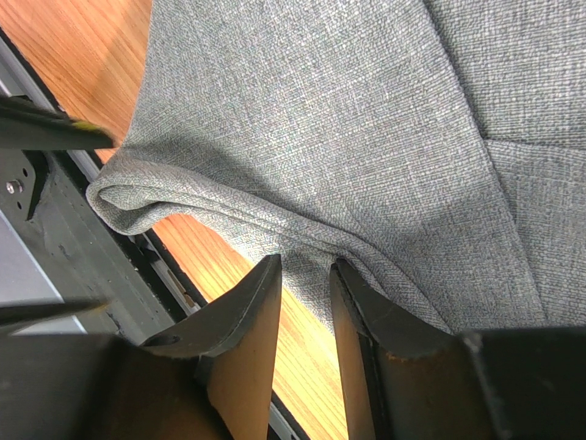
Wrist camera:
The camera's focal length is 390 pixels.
Prompt: In this image, which is closer: the point at (105,145) or the point at (421,115)?
Response: The point at (421,115).

Prompt: Check whether the point at (328,212) lies at a greater depth than the point at (108,121).
Response: Nope.

Prompt: Now determine: the point at (265,424) or the point at (38,127), which is farther from the camera?
Response: The point at (38,127).

